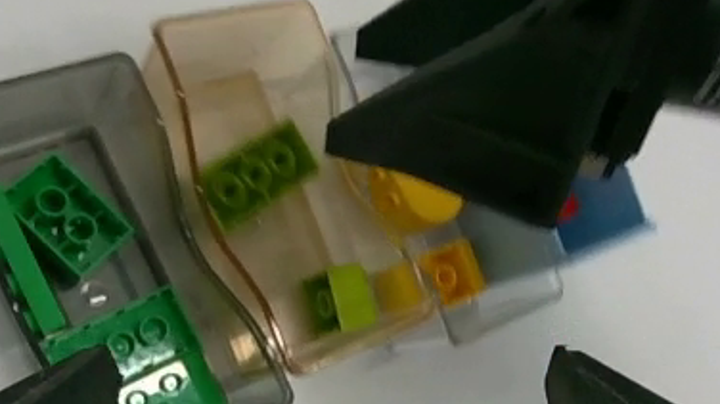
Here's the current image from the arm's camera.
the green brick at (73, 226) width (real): 48 mm
